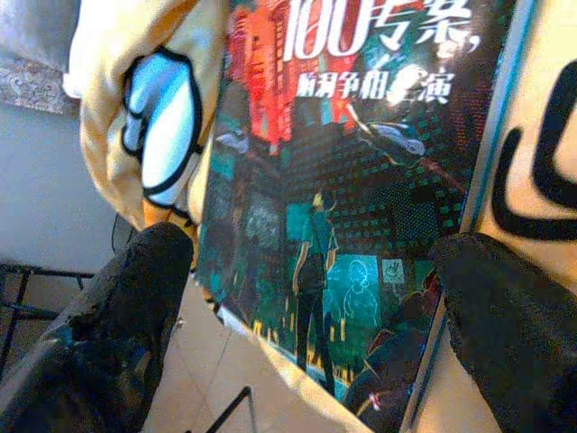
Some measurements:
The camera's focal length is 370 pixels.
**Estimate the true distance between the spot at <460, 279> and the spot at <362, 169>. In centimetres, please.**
4.7

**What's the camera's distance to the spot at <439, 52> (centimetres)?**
9.7

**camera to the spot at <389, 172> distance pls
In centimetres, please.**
11.3

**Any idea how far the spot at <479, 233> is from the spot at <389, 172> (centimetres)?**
3.2

